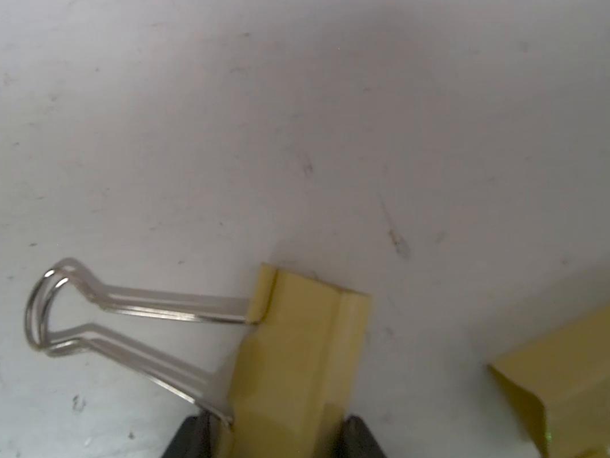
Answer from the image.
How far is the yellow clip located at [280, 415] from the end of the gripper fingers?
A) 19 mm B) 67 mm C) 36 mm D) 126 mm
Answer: A) 19 mm
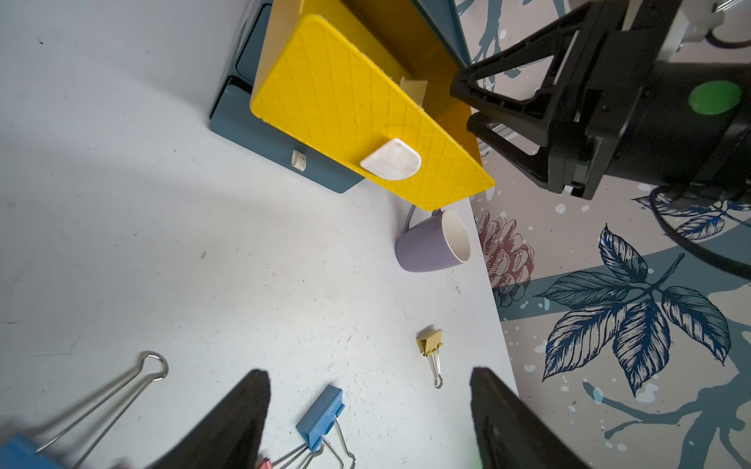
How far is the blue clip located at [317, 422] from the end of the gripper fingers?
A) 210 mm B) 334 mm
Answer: A) 210 mm
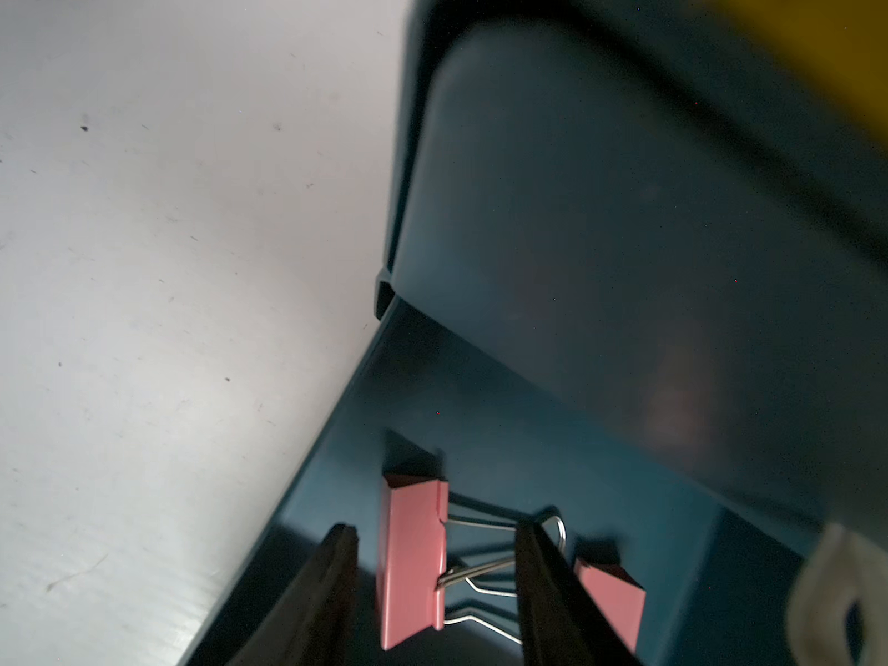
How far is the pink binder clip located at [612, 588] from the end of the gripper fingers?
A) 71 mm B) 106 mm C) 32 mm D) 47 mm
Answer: B) 106 mm
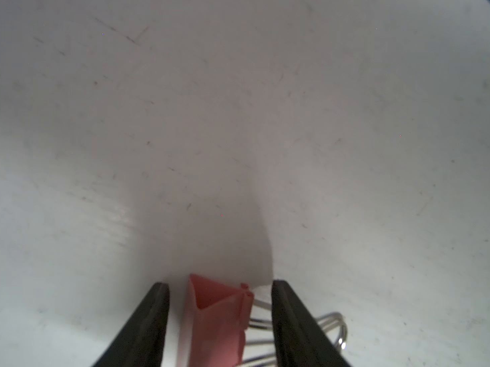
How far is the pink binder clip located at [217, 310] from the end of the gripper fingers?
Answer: 9 mm
